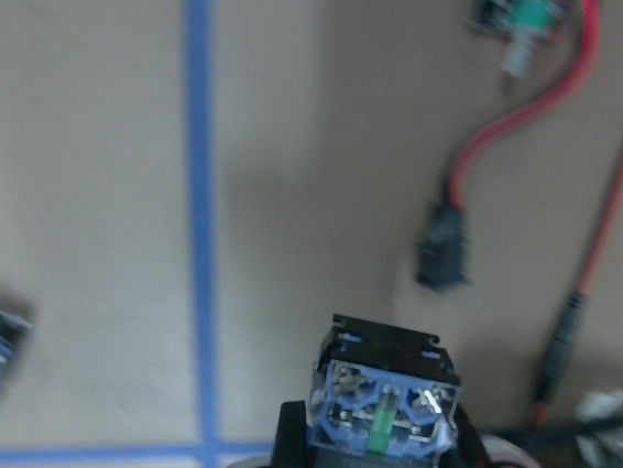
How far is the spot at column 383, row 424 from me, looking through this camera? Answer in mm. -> approximately 131 mm
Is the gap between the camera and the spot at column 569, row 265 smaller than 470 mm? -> yes
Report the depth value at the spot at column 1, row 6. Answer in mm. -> approximately 196 mm
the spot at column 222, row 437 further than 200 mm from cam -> yes
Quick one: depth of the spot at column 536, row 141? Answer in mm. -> approximately 224 mm
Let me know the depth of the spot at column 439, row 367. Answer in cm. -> approximately 13.1 cm
